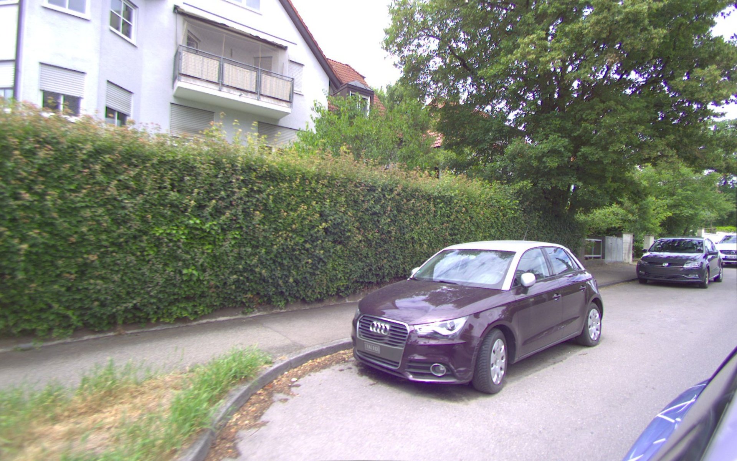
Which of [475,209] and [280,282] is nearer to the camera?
[280,282]

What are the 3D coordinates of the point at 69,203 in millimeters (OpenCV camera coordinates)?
(-3320, -250, 4301)

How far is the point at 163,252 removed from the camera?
4.96 meters

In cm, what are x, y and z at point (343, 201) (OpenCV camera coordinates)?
(-36, -42, 681)

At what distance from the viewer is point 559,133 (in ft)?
34.3

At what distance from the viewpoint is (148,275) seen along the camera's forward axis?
15.9ft

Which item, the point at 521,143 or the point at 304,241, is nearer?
the point at 304,241

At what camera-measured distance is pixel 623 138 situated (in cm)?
1010

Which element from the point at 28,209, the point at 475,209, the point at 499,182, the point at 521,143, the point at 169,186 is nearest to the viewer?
the point at 28,209

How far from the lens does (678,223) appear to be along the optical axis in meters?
23.0

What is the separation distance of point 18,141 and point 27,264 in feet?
4.19

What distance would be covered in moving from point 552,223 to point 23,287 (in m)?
12.8

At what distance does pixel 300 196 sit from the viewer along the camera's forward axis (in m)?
6.29

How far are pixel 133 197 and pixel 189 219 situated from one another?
2.27 feet

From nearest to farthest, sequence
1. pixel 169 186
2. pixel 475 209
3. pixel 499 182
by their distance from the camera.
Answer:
pixel 169 186
pixel 475 209
pixel 499 182

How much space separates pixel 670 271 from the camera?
10930 mm

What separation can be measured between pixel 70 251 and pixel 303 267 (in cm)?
313

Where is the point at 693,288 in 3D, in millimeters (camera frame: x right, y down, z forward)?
(8987, 1627, 10378)

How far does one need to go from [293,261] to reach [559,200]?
32.5ft

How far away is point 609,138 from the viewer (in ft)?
31.9

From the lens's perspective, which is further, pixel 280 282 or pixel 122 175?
pixel 280 282

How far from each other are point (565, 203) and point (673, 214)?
46.6ft

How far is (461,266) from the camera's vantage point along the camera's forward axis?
185 inches
